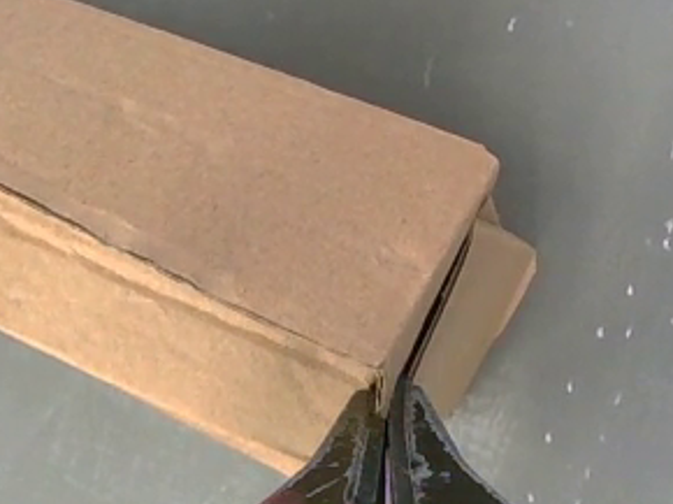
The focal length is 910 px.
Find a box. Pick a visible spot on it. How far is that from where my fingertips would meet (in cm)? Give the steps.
Where the fingertips would meet: pixel (390, 405), depth ≈ 14.9 cm
Box: pixel (235, 240), depth ≈ 14.9 cm
Forward = object depth − fingertip depth = 14.9 − 14.9 = 0.0 cm
Right of the fingertips ≈ -2.5 cm
Down from the fingertips ≈ -2.7 cm
Total distance = √(forward² + right² + down²) = √(0.0² + (-2.5)² + (-2.7)²) = 3.7 cm
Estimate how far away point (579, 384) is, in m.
0.229
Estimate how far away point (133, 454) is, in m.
0.259
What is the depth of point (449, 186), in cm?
15.6
